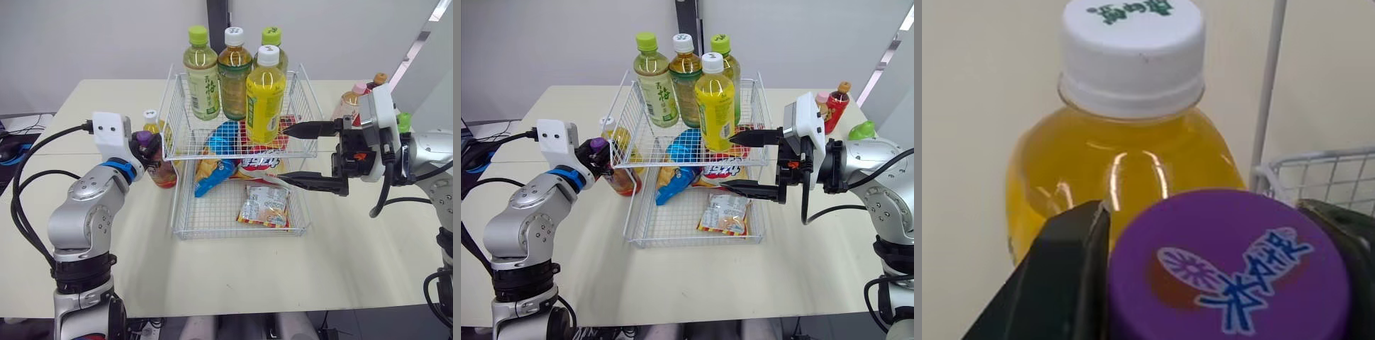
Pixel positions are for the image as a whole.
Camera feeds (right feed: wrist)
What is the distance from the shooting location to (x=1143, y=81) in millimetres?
111

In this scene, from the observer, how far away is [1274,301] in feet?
0.226

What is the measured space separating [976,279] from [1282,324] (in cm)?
22.1

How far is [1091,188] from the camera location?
12.4 centimetres

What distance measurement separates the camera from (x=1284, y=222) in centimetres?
8.0

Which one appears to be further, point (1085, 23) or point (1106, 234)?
point (1085, 23)

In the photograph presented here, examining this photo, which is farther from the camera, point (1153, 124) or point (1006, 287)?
point (1153, 124)

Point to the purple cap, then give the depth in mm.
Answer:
(1226, 293), 69 mm

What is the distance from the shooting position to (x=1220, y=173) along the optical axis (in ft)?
0.430

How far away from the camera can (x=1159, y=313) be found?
0.220ft

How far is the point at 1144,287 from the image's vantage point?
0.070 m

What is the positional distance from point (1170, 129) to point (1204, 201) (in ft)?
0.141

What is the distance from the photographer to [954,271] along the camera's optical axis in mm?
269

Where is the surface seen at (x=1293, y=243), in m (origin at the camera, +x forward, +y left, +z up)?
(0.077, -0.019, -0.009)

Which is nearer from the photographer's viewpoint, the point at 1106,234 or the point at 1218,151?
the point at 1106,234

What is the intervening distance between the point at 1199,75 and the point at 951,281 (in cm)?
18.6

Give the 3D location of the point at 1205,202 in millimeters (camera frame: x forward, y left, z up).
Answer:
(83, -8, -5)

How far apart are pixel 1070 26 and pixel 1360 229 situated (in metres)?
0.065
